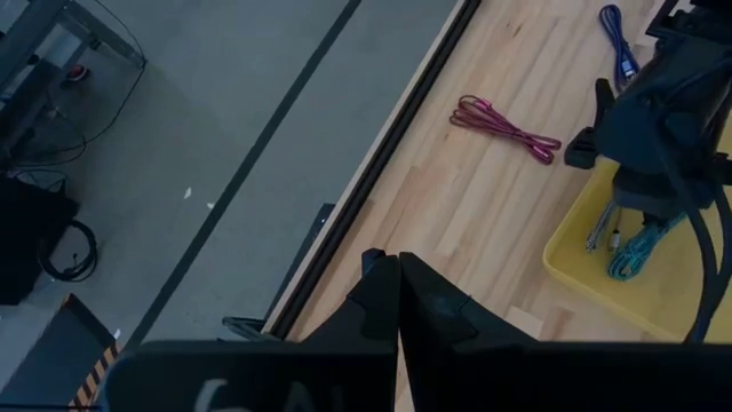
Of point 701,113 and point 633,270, point 633,270 is lower.
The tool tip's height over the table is 407 mm.
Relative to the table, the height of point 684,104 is 258 mm.
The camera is 515 mm above the table.
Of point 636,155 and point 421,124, point 636,155 is higher.
